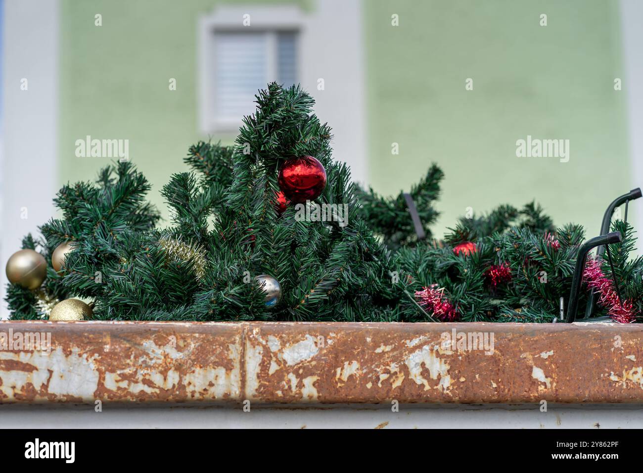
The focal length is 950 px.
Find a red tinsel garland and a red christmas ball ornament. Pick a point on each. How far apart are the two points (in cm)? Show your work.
Red tinsel garland: at (608, 293), depth ≈ 150.4 cm
Red christmas ball ornament: at (302, 179), depth ≈ 144.5 cm
Difference in the image plane ≈ 51.3 cm
Depth difference = 150.4 − 144.5 = 5.9 cm
Total distance = √(difference in the image plane² + depth difference²) = √(51.3² + 5.9²) = 51.6 cm
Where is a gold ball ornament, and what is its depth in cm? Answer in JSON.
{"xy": [70, 310], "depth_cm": 160.6}
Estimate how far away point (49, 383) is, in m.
1.269
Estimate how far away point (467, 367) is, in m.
1.287
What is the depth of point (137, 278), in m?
1.497
